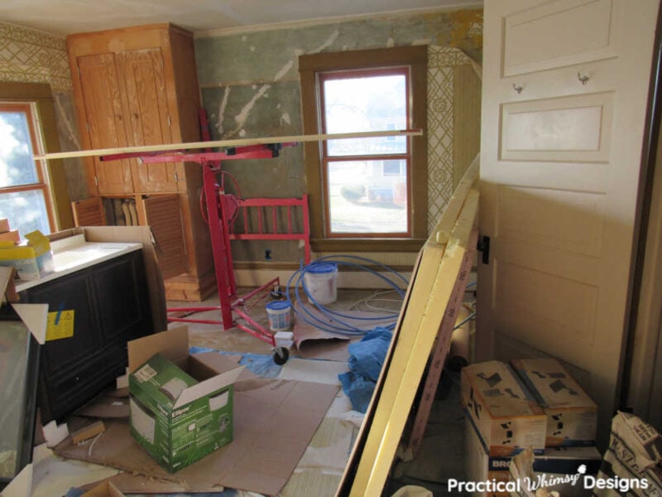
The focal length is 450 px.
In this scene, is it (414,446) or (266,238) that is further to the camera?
(266,238)

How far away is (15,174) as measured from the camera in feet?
12.3

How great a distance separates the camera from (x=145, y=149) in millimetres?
2814

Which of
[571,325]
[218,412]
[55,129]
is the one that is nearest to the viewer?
[571,325]

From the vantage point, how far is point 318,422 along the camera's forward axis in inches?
94.6

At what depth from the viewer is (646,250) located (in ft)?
5.15

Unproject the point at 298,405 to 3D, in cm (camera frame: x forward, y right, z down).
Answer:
(256, -19, 90)

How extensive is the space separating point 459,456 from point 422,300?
43.2 inches

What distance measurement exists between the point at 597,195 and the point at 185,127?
353 centimetres

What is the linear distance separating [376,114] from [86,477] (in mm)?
3422

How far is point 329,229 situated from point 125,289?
2.12 meters

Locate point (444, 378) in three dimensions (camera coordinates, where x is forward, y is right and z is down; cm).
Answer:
(244, 62, 71)

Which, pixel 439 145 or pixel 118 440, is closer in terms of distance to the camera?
pixel 118 440

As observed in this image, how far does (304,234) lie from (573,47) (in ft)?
9.85

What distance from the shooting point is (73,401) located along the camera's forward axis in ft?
8.11

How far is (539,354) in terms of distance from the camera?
1962mm

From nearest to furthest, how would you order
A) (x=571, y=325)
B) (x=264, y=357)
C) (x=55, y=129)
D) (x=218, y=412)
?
(x=571, y=325)
(x=218, y=412)
(x=264, y=357)
(x=55, y=129)

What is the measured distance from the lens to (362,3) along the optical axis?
362cm

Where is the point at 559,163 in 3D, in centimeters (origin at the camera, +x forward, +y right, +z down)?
(175, 89, -33)

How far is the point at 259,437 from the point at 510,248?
5.06ft

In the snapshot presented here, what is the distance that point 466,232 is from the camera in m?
1.47

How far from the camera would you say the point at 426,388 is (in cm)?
199
